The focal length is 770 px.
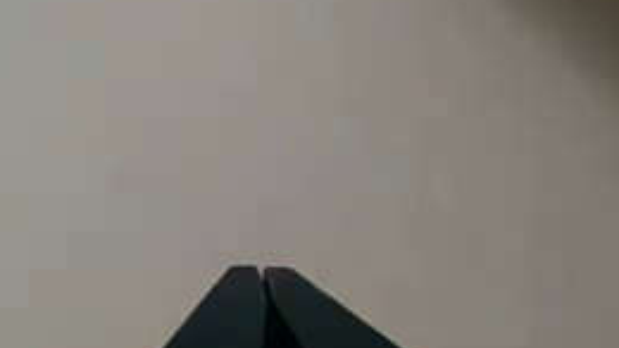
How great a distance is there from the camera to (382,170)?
19.8 centimetres

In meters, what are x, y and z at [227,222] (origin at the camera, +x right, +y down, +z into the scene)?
(-0.022, 0.013, 0.199)

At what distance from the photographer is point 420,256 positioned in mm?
179

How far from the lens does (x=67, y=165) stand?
0.750ft

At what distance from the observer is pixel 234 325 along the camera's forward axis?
83 mm

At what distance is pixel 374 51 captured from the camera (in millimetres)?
227

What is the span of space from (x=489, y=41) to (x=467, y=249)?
0.07 metres

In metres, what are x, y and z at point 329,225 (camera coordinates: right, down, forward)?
(0.004, 0.012, 0.191)

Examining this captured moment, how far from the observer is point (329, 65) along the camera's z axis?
0.749 feet

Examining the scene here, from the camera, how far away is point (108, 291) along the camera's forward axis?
0.19 m

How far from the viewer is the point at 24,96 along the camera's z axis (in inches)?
10.20

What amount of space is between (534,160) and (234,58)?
0.10 meters

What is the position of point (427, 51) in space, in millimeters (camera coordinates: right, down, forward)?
(31, -34, 221)

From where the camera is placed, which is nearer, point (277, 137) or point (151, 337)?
point (151, 337)

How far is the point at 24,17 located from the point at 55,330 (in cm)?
15.2

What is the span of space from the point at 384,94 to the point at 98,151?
8.7 centimetres

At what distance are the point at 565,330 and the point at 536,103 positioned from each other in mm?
62

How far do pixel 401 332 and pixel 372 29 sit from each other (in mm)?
100

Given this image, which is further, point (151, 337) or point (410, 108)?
point (410, 108)

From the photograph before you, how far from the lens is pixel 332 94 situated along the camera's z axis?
0.721 feet
